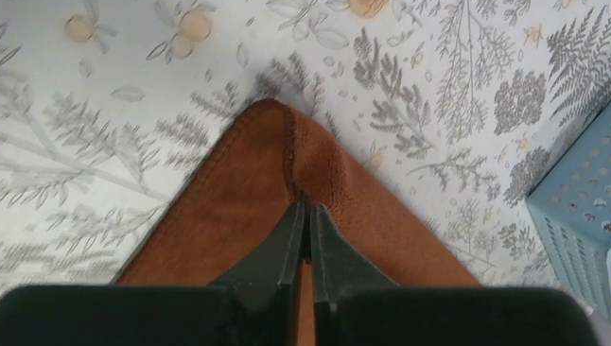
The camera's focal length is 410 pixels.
Q1. Tell me how much more distant the point at (604, 225) is than the point at (357, 23). Report lengths in cm. Just the number.
A1. 13.1

Q2. From the camera's point of view, is the point at (95, 216) or the point at (603, 22) farther away?
A2. point at (603, 22)

Q3. Depth order question: does the point at (510, 147) come after the point at (383, 159) going away from the camera? (Y/N)
A3. Y

Q4. depth of the point at (295, 132)
Report lengths in cm. Just the number.
A4. 17.5

